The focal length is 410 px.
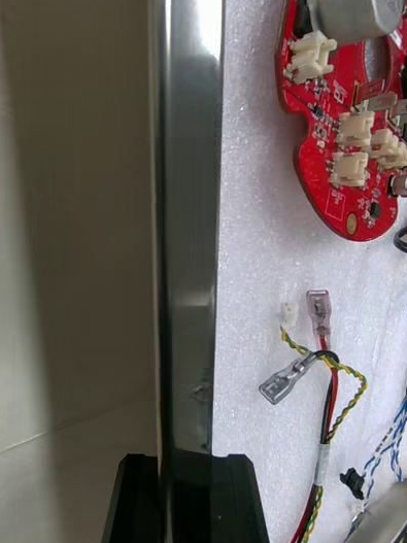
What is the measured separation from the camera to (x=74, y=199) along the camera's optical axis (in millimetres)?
104

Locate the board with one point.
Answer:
(347, 94)

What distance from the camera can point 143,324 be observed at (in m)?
0.132

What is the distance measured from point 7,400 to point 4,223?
0.050 m

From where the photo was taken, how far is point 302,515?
0.250 meters

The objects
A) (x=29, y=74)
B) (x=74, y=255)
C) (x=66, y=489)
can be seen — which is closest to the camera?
(x=29, y=74)

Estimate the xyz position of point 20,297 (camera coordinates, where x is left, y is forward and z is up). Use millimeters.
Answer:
(47, 103, -7)

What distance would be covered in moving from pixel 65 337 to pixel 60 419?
2.8 cm

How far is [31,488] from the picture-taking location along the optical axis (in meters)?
0.124

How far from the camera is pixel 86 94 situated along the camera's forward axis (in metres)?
0.098

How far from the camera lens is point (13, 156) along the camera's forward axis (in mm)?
92

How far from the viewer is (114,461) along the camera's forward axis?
0.143m

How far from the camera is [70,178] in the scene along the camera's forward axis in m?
0.102

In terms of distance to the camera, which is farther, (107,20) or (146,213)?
(146,213)

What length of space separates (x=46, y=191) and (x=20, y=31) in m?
0.035

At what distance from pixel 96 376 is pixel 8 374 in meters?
0.027

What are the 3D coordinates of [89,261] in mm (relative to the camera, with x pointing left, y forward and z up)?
(32, 113, 3)

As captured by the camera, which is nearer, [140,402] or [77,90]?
[77,90]
